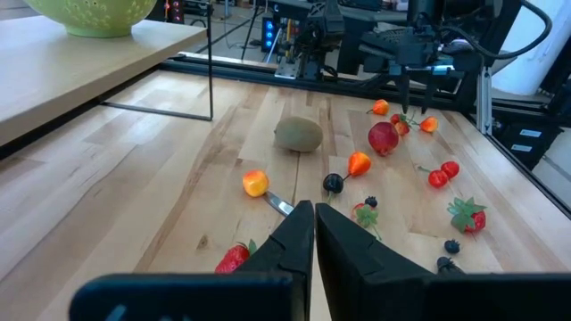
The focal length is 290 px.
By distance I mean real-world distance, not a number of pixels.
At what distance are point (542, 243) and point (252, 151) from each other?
1.240 ft

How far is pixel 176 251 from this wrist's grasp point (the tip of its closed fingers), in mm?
205

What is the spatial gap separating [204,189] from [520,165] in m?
0.516

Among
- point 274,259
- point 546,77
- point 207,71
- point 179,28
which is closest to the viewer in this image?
point 274,259

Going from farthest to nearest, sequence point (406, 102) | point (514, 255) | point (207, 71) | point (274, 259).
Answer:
1. point (207, 71)
2. point (406, 102)
3. point (514, 255)
4. point (274, 259)

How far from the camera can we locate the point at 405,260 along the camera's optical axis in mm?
63

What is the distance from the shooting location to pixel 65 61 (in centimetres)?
23.7

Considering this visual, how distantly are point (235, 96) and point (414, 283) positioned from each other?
596mm

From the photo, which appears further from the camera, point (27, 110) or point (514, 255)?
point (514, 255)

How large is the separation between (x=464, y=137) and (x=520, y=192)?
169 mm

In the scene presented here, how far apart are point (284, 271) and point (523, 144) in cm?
87.6

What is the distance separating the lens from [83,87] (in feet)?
0.668

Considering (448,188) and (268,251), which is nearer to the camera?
(268,251)

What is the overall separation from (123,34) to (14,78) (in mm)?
153

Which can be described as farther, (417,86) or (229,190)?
(417,86)

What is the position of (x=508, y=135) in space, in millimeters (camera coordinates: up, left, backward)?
(70, -540, -699)

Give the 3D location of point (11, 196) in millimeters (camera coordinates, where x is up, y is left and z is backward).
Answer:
(-35, 291, -300)

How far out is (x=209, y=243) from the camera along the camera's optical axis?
28.0 centimetres

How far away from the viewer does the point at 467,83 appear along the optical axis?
2.146ft

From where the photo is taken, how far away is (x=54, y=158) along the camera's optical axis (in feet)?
1.189

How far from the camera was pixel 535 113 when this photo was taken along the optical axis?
2.217 ft

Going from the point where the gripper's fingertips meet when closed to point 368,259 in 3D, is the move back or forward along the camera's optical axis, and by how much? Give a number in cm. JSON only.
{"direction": "back", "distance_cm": 4.6}

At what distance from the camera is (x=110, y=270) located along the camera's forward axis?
0.244 meters

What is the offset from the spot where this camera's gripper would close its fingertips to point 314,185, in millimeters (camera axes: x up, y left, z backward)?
(-9, -24, -269)

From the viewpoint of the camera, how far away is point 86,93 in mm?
208

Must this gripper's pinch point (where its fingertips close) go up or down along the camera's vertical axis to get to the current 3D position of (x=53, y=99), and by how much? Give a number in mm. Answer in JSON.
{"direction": "up", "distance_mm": 60}

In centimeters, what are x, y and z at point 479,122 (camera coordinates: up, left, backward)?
(8.7, -40.7, -60.9)
